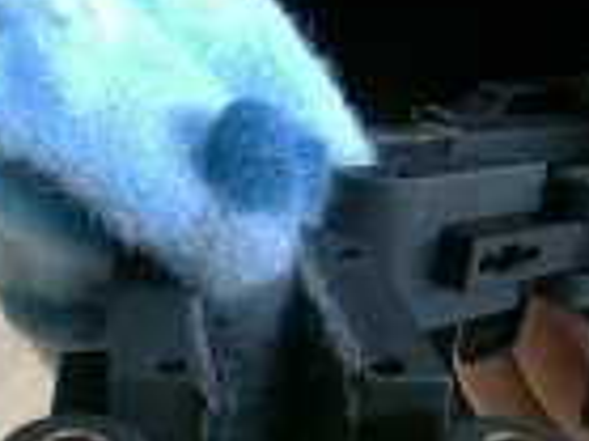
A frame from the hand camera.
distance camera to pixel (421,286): 136 mm.
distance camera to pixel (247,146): 99 mm.
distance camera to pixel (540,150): 183 mm.
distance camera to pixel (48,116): 85 mm.
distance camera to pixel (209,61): 101 mm.
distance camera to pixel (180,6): 99 mm.
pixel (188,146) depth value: 97 mm.
